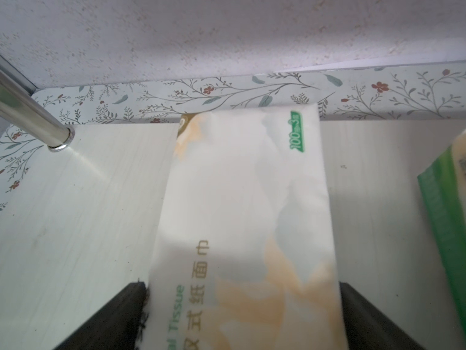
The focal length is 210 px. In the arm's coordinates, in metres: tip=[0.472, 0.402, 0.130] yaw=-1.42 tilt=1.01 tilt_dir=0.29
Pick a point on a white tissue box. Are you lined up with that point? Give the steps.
White tissue box: at (242, 206)
Spot straight below the gripper: (252, 300)
Gap right in the image ≈ 0.004 m
Gap up in the image ≈ 0.037 m
Image right, in the arm's axes = (cos(yaw), sin(yaw)) = (cos(-1.42), sin(-1.42)) = (0.150, -0.989)
Image up, in the arm's axes = (-sin(yaw), cos(yaw)) = (0.989, 0.150)
Move = gap right × image right + gap up × image up = 0.004 × (0.150, -0.989) + 0.037 × (0.989, 0.150) = (0.037, 0.002) m
New position = tip + move = (0.472, 0.402) + (0.037, 0.002) = (0.509, 0.404) m
Distance to move = √(0.037² + 0.002²) = 0.037 m
Lined up (within 0.02 m)? 0.037 ≥ 0.02, so no
